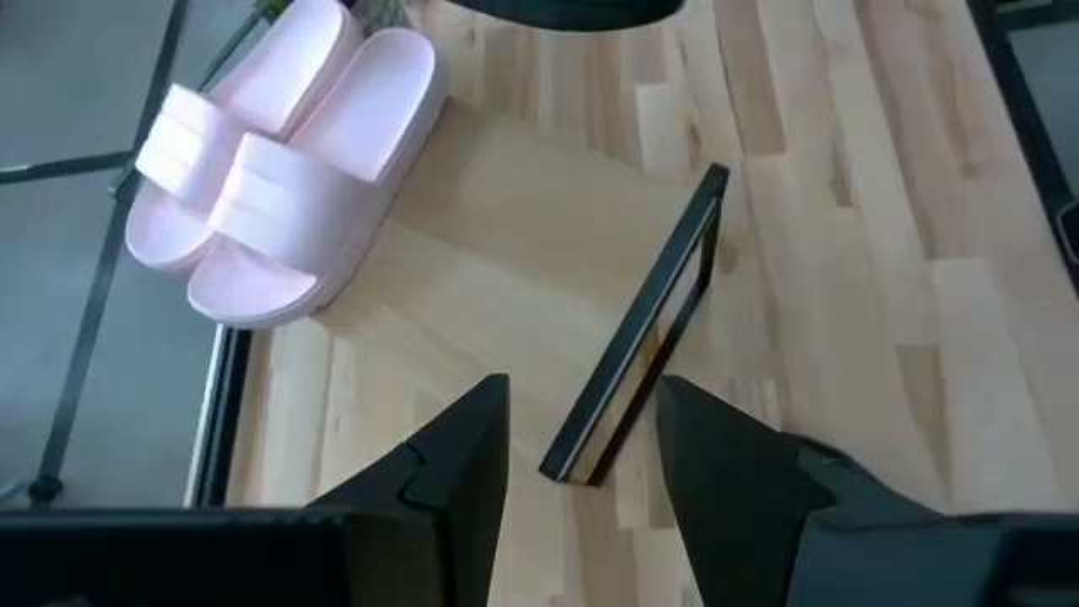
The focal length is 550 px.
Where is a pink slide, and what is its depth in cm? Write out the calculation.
Pixel: (309, 191)
Endpoints: (243, 137), (385, 212)
Size in the image = √((385 − 243)² + (212 − 137)²) = 161 px
True size ≈ 10.1 cm
Depth = focal length × true size / size in the image = 550 × 10.1 / 161 = 34.5 cm
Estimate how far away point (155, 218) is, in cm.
40.3
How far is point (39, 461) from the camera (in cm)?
159.3
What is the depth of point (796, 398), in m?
0.432
